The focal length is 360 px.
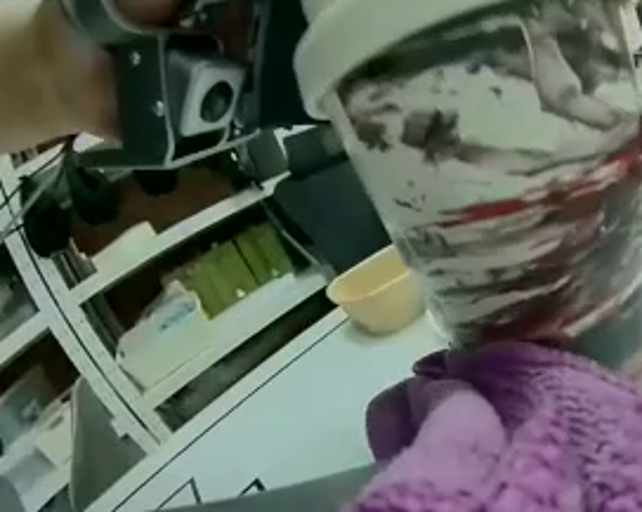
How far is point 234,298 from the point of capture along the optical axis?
185.6cm

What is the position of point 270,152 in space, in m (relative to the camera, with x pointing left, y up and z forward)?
(0.247, 0.471, 1.734)

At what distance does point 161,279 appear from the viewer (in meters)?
1.74

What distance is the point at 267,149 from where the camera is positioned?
1745 mm

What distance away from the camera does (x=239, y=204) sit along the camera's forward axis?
156.0 centimetres

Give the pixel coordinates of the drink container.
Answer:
(518, 208)

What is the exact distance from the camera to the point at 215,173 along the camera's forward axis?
1.48 meters

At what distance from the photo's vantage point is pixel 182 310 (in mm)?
1476

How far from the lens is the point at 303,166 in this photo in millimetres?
1597

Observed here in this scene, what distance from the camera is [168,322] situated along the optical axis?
4.784 ft
